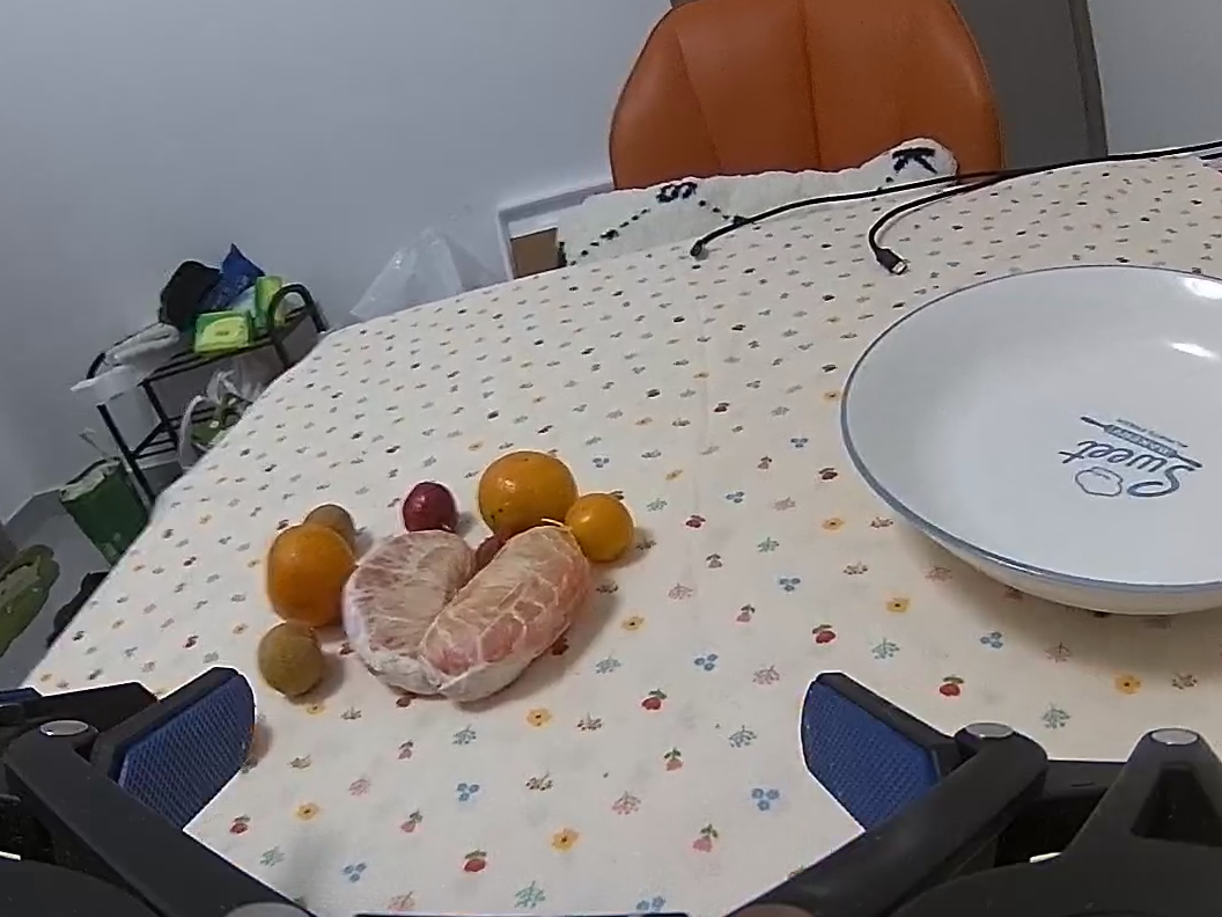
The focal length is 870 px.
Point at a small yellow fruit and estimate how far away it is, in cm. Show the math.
Position in the image: (597, 522)
Endpoints: (582, 495), (620, 554)
Apparent span = sqrt((620 - 582)^2 + (554 - 495)^2) = 70 px
Real span ≈ 2.6 cm
Distance = focal length * real span / apparent span = 870 * 2.6 / 70 = 32.3 cm
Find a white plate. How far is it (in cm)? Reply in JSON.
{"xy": [1105, 433], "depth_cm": 27.3}
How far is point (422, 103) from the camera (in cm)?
177.4
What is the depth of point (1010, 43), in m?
1.440
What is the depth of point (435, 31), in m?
1.681
